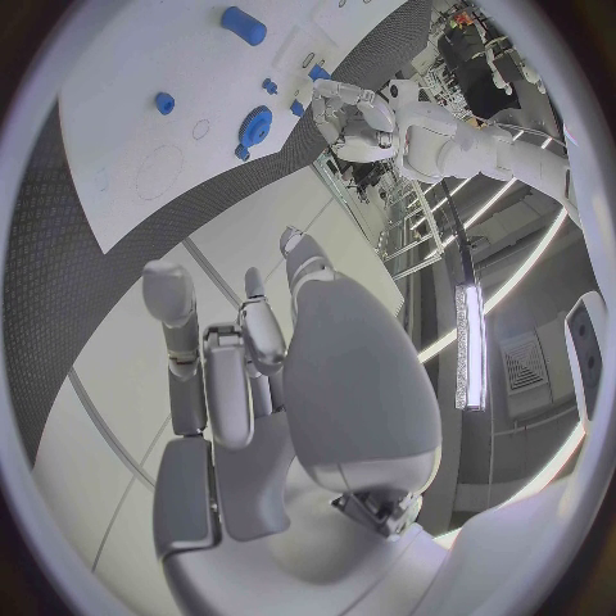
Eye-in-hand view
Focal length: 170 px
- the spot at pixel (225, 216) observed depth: 87.1 centimeters
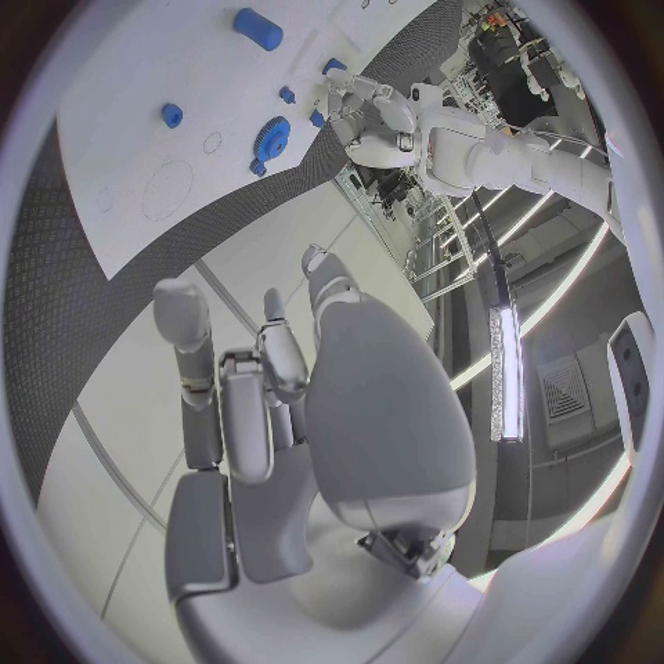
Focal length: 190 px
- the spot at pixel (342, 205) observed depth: 128.1 centimeters
